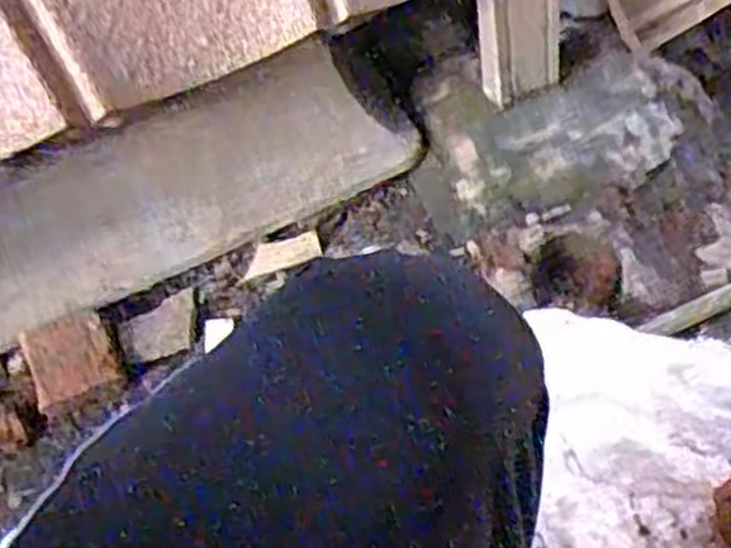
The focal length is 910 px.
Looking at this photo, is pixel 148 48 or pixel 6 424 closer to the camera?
pixel 148 48

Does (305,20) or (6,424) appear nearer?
(305,20)

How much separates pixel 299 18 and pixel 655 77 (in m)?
0.433

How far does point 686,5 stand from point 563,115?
0.188m

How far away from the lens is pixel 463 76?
0.957 meters

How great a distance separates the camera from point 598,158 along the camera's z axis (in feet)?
2.934

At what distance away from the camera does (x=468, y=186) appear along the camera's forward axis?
0.909m

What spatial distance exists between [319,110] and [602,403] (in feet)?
1.316

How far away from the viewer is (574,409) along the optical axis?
0.782 metres

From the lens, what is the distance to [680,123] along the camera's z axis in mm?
939

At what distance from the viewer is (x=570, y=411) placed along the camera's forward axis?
2.563 feet

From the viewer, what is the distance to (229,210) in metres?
0.909

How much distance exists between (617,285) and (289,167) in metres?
0.340

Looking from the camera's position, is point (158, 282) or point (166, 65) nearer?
point (166, 65)

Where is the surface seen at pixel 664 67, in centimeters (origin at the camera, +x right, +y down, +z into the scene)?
(32.0, -22.2, 94.9)

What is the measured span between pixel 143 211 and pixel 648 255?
1.577 ft

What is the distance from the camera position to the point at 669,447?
0.776 m

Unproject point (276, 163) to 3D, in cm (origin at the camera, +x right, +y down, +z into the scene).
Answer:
(-8.5, -10.8, 90.9)

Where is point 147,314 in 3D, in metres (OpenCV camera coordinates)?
(-0.208, 0.039, 0.914)

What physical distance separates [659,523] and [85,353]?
55.1 cm

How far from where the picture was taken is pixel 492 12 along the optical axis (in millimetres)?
845
